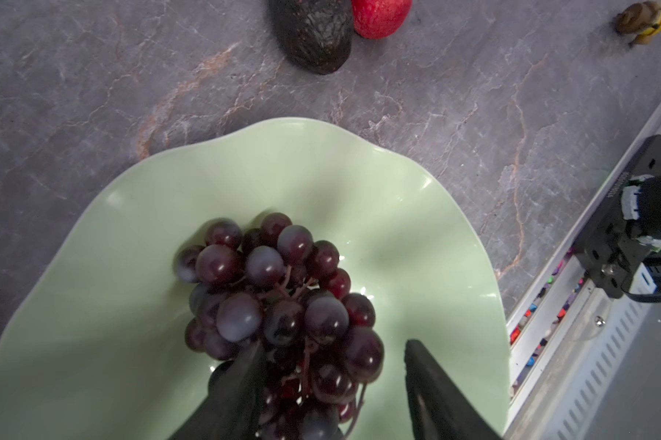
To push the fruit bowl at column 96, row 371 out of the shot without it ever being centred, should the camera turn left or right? right
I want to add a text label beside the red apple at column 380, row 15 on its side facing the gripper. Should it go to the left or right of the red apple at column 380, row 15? left
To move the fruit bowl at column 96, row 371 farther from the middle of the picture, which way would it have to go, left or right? left
